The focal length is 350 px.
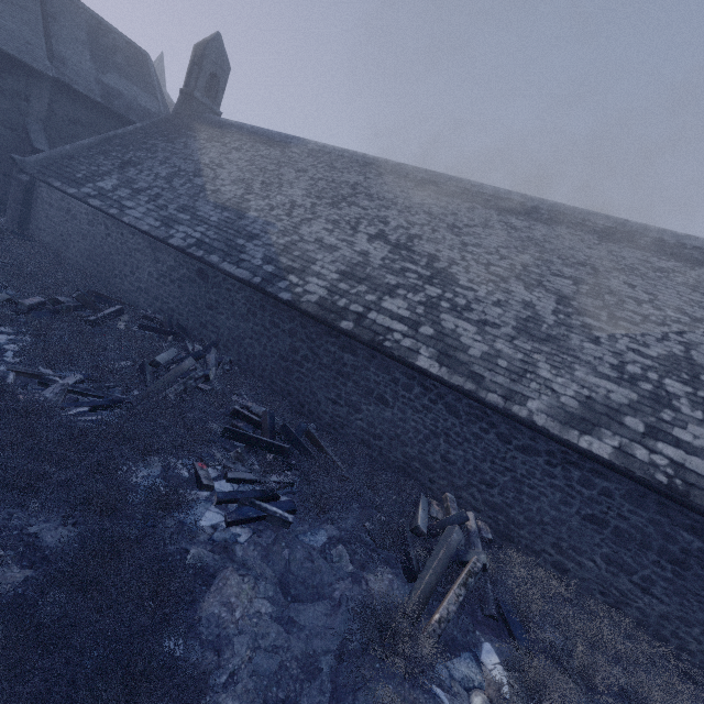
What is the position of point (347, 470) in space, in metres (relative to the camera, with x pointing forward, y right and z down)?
(7.80, -0.11, 2.62)

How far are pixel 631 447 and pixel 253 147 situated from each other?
58.8 ft

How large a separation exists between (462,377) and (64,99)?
23.2 m

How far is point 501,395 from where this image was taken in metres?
7.29

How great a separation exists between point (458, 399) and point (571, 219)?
865cm

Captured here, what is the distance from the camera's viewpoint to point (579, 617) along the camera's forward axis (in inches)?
240

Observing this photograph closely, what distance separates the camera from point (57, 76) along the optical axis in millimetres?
16516

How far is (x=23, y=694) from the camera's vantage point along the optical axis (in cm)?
280

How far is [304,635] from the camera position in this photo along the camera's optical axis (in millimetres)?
4273

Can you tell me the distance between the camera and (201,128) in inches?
717

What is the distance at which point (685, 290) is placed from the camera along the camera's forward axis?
945 centimetres

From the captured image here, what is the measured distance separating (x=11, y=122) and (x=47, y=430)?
19.2 m

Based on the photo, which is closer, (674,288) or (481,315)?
(481,315)

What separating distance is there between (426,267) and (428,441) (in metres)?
5.03

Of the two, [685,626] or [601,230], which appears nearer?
[685,626]

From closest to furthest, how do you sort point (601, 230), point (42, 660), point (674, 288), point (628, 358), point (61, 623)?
point (42, 660)
point (61, 623)
point (628, 358)
point (674, 288)
point (601, 230)

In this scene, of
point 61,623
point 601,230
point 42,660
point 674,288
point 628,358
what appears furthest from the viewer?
point 601,230

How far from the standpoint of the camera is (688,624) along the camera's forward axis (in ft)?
19.9

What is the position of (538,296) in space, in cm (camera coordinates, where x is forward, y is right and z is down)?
(941, 498, -148)

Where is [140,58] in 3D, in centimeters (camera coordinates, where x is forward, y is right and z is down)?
(2155, -1296, -1794)

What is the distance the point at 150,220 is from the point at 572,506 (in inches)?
581

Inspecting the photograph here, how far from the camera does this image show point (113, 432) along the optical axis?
5.96 meters

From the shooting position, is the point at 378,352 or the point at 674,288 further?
the point at 674,288
